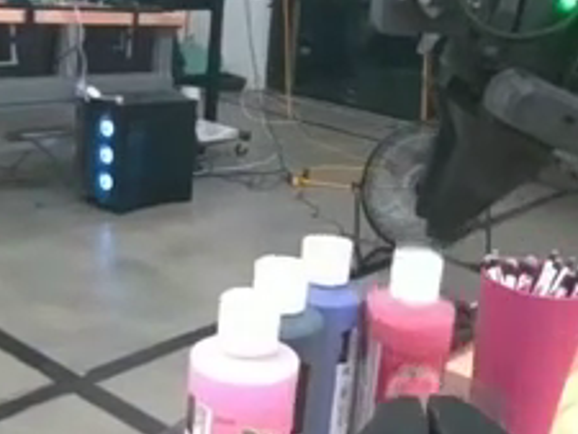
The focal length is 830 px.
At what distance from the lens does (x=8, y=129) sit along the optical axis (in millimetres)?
3689

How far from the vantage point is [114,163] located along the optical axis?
144.32 inches

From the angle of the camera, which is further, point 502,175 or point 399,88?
point 399,88

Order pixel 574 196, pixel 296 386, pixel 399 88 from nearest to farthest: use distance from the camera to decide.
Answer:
pixel 296 386, pixel 574 196, pixel 399 88

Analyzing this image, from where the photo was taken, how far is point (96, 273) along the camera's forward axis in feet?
10.118

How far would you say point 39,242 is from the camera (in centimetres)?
331.7

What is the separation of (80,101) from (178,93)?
0.432 metres

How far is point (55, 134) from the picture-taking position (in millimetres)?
4013

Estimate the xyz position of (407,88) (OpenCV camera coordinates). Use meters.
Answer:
(0.753, -0.799, 5.254)

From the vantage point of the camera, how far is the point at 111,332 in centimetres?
262.8

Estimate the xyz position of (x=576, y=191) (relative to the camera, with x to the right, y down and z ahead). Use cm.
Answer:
(163.4, -14.4, 460.9)

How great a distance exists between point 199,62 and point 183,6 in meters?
1.080

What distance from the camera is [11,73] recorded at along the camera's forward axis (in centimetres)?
374.6

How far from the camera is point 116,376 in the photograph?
2.354 metres

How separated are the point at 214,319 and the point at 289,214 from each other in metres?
1.282

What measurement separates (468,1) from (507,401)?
0.928ft

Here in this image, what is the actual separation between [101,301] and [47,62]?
1.450m

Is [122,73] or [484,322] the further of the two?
[122,73]

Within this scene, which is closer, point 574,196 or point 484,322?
point 484,322

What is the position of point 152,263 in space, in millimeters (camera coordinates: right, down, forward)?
(-508, 182, 3219)

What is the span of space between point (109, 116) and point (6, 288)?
1.002 m

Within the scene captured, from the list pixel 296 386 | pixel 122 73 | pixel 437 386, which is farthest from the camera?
pixel 122 73

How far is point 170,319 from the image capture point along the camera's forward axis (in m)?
2.750
